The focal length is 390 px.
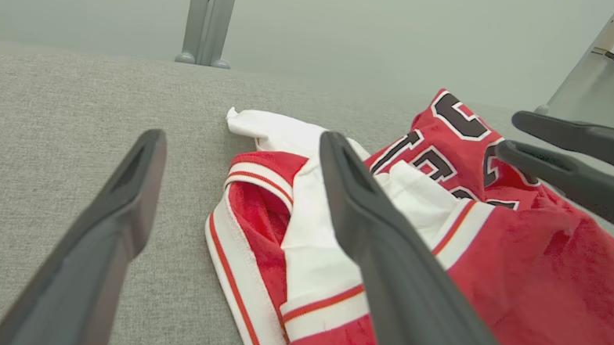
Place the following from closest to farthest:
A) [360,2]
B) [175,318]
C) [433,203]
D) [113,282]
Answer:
[113,282], [175,318], [433,203], [360,2]

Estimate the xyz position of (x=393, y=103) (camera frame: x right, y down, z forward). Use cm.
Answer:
(10.7, -8.8, 50.0)

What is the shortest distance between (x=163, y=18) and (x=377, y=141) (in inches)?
19.11

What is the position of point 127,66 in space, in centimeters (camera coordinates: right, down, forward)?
(-18.0, -10.6, 35.5)

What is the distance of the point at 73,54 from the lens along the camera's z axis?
1.116ft

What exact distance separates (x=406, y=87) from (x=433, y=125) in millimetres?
706

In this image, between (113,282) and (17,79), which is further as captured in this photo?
(17,79)

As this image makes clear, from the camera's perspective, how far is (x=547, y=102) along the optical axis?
1173 millimetres

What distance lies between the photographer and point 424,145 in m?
0.279

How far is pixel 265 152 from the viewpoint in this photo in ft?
0.822

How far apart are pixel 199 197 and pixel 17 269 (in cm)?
11.1

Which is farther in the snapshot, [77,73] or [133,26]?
[133,26]

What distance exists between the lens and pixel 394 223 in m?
0.080

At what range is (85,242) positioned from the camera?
65 millimetres

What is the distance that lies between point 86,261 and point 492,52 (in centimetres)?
107.0

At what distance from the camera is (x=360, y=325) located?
0.630 feet

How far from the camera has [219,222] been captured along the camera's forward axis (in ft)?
0.738

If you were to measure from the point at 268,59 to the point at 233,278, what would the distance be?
2.072 ft

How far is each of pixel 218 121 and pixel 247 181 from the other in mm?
111

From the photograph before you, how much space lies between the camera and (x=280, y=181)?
242 mm

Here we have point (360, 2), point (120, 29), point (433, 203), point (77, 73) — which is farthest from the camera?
point (360, 2)

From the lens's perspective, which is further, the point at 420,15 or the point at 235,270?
the point at 420,15

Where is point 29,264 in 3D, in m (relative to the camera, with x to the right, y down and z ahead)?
(-0.139, 0.049, 0.176)
